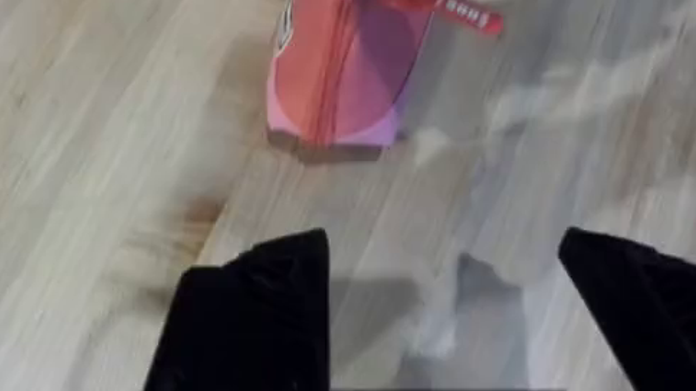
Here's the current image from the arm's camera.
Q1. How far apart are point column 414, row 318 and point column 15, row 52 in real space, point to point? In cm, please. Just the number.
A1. 30.7

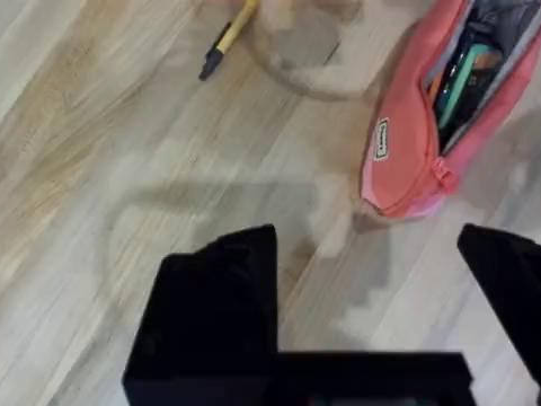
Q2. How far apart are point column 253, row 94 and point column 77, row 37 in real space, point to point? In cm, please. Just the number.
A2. 17.8

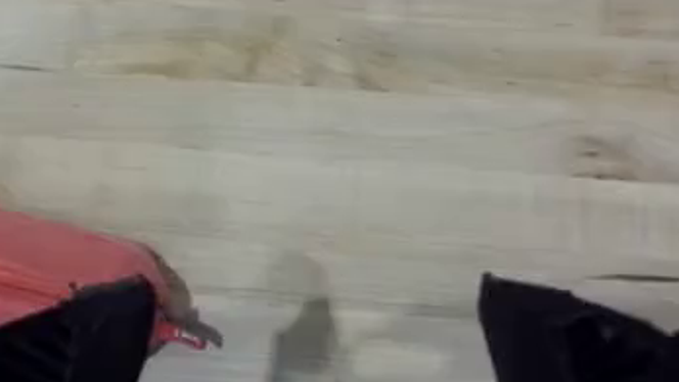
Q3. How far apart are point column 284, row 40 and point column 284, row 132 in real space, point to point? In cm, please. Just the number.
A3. 6.0

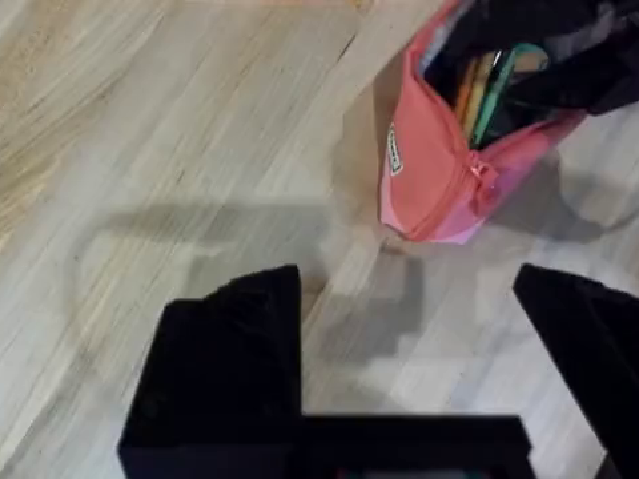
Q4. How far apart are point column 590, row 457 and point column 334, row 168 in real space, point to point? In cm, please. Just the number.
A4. 33.3

